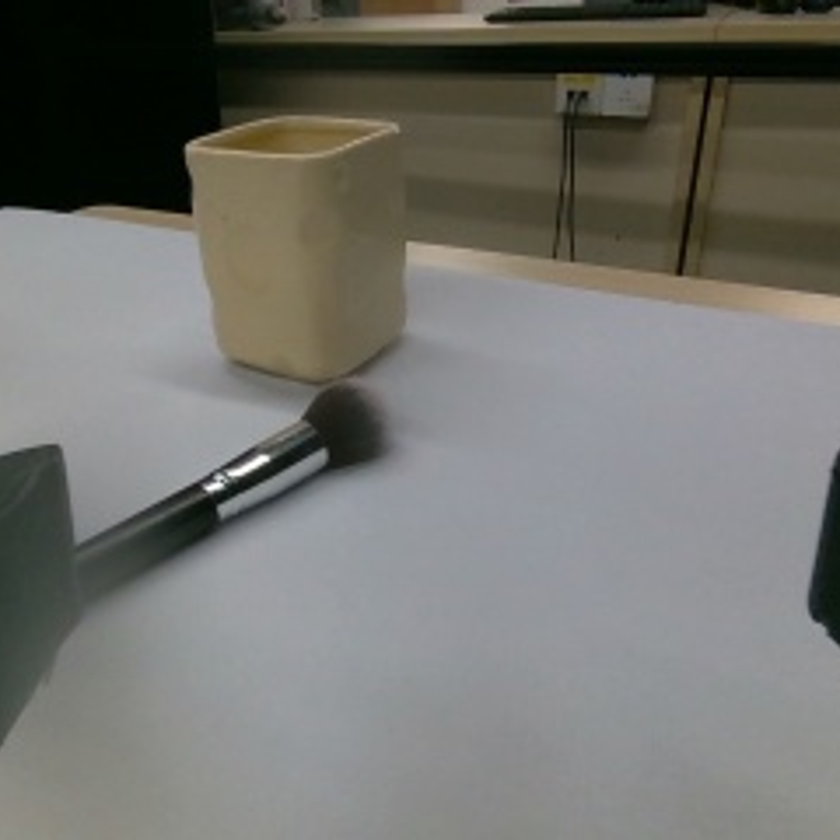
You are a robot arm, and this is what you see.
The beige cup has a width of 9.4 centimetres.
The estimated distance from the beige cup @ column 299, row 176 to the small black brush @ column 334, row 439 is 10.8 centimetres.
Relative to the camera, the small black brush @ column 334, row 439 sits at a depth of 29.8 centimetres.
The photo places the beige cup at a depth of 30.9 centimetres.
